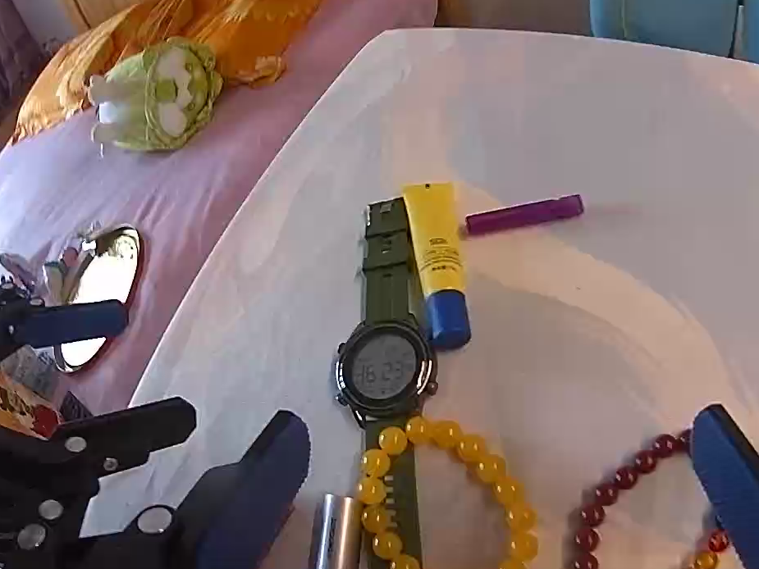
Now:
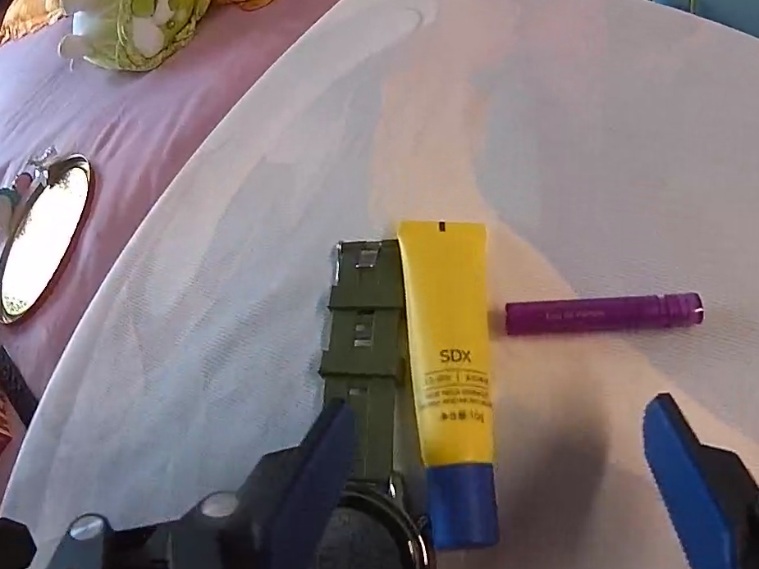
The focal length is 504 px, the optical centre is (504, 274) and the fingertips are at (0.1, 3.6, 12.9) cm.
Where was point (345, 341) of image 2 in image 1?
[377, 251]
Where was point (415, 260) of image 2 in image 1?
[413, 202]
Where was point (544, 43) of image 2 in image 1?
[483, 76]
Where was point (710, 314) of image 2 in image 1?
[594, 208]
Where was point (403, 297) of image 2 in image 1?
[408, 223]
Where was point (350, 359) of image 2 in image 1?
[380, 259]
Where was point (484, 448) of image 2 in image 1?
[457, 283]
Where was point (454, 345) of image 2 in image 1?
[437, 237]
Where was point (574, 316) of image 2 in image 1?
[506, 216]
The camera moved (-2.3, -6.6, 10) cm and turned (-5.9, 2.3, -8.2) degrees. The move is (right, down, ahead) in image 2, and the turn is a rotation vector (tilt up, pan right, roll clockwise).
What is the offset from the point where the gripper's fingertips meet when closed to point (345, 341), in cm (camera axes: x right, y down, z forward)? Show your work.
Match in image 1: (377, 251)
Lens distortion: small
Without the rotation = (377, 251) rotated by (5.9, -2.3, 8.2) degrees = (362, 178)
Disparity in y = 178 − 341 = -163 px
Pixels from centre = 178 − 274 = -96 px
Depth = (focal length × move down − pixels from centre × move ahead) ÷ disparity = (504 × (-6.6) − (-96) × 10) ÷ (-163) = (-3326.4 − (-960)) ÷ (-163) = -2366.4 ÷ (-163) = 14.5 cm
Right of the camera = (x − centre x) × depth ÷ focal length = (345 − 504) × 14.5 ÷ 504 = -4.6 cm
Down from the camera = (y − centre y) × depth ÷ focal length = (341 − 274) × 14.5 ÷ 504 = 1.9 cm
Offset = (right, down, depth) − fingertips = (-4.6, 1.9, 14.5) − (0.1, 3.6, 12.9) = (-4.7, -1.7, 1.6) cm
If I closed now, would that point be between the fingertips? no
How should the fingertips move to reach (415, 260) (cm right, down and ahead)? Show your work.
Match in image 1: (413, 202)
Lens distortion: small
Without the rotation = (413, 202) rotated by (5.9, -2.3, 8.2) degrees = (405, 133)
Disparity in y = 133 − 260 = -127 px
Pixels from centre = 133 − 274 = -141 px
Depth = (focal length × move down − pixels from centre × move ahead) ÷ disparity = (504 × (-6.6) − (-141) × 10) ÷ (-127) = (-3326.4 − (-1410)) ÷ (-127) = -1916.4 ÷ (-127) = 15.1 cm
Right of the camera = (x − centre x) × depth ÷ focal length = (415 − 504) × 15.1 ÷ 504 = -2.7 cm
Down from the camera = (y − centre y) × depth ÷ focal length = (260 − 274) × 15.1 ÷ 504 = -0.4 cm
Offset = (right, down, depth) − fingertips = (-2.7, -0.4, 15.1) − (0.1, 3.6, 12.9) = (-2.8, -4.0, 2.2) cm
If I closed now, would that point be between the fingertips? no
